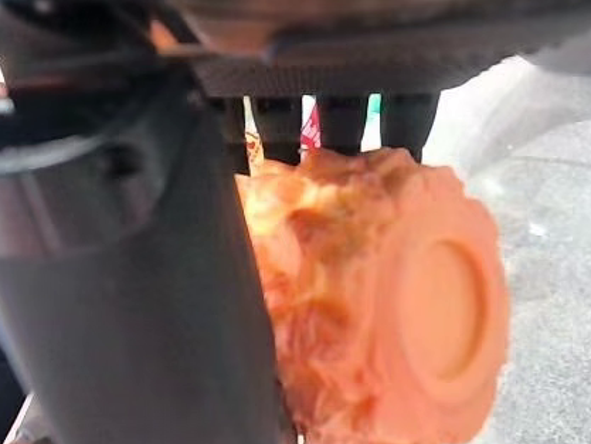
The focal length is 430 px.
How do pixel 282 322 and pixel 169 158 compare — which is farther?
pixel 282 322

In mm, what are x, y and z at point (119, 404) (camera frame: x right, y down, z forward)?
(-23, 24, 58)

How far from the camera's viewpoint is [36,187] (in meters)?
0.044

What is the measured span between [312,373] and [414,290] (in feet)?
0.089

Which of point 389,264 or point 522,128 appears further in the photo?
point 522,128

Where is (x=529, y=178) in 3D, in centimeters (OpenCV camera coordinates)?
(31.8, -6.0, 58.0)

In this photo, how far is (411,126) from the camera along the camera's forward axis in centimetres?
10.8

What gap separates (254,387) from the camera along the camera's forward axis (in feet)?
0.218

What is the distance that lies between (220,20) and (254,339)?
44 mm

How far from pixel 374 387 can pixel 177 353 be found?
45 millimetres

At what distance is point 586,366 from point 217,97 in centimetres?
50.5

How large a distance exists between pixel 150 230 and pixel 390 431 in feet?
0.219

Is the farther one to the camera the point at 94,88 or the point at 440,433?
the point at 440,433

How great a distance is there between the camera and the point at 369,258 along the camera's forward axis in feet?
0.282

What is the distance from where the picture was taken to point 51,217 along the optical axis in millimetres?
45

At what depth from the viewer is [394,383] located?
0.283 ft

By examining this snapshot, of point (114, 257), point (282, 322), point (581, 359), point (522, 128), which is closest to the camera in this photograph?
point (114, 257)

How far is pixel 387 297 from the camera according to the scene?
3.37 inches

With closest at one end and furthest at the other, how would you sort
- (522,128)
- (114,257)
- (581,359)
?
(114,257) → (581,359) → (522,128)

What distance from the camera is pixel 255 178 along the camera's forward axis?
107 mm

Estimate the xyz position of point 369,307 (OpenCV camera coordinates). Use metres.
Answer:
(0.014, 0.017, 0.084)

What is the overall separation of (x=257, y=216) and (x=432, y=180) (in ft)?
0.136

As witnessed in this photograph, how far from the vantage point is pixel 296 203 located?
0.318 ft
